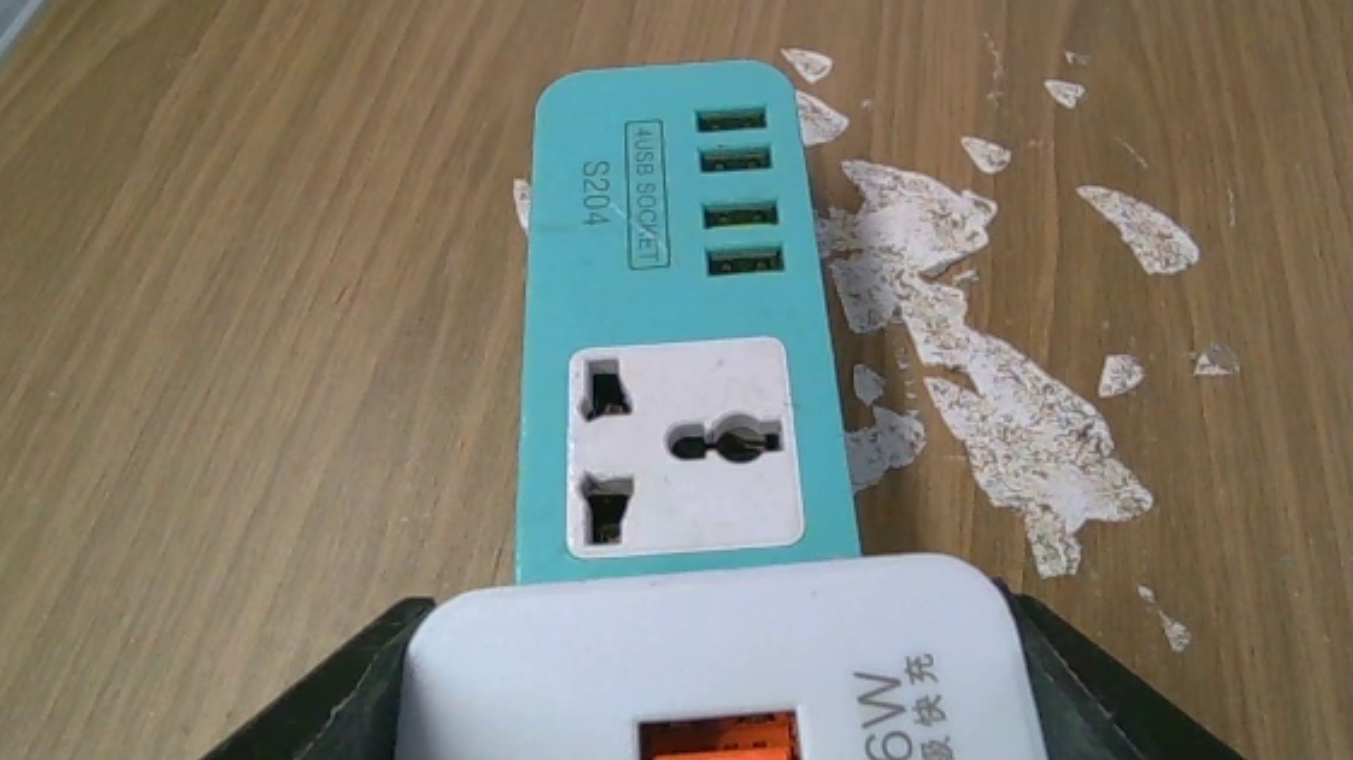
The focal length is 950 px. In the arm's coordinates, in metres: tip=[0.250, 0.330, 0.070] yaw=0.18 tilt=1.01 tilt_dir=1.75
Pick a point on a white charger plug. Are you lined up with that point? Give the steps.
White charger plug: pixel (722, 712)
Going straight down, the gripper lands at: (717, 654)
Error right in the image ≈ 0.000 m
Error up in the image ≈ -0.009 m
Image right, in the arm's axes = (cos(yaw), sin(yaw)) = (cos(0.18), sin(0.18)) = (0.984, 0.179)
Image up, in the arm's axes = (-sin(yaw), cos(yaw)) = (-0.179, 0.984)
Move = error right · image right + error up · image up = 0.000 · (0.984, 0.179) + (-0.009) · (-0.179, 0.984) = (0.002, -0.009) m
Target = tip + move = (0.250, 0.330) + (0.002, -0.009) = (0.252, 0.321) m
Length of the move = √(0.002² + (-0.009)²) = 0.009 m
Lined up (within 0.02 m)? 0.009 < 0.02, so yes
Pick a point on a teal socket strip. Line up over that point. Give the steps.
Teal socket strip: pixel (671, 302)
Going straight down, the gripper lands at: (717, 654)
Error right in the image ≈ -0.007 m
Error up in the image ≈ 0.061 m
Image right, in the arm's axes = (cos(yaw), sin(yaw)) = (cos(0.18), sin(0.18)) = (0.984, 0.179)
Image up, in the arm's axes = (-sin(yaw), cos(yaw)) = (-0.179, 0.984)
Move = error right · image right + error up · image up = -0.007 · (0.984, 0.179) + 0.061 · (-0.179, 0.984) = (-0.018, 0.059) m
Target = tip + move = (0.250, 0.330) + (-0.018, 0.059) = (0.232, 0.389) m
Length of the move = √((-0.018)² + 0.059²) = 0.062 m
Lined up before the move (within 0.02 m)? 0.062 ≥ 0.02, so no
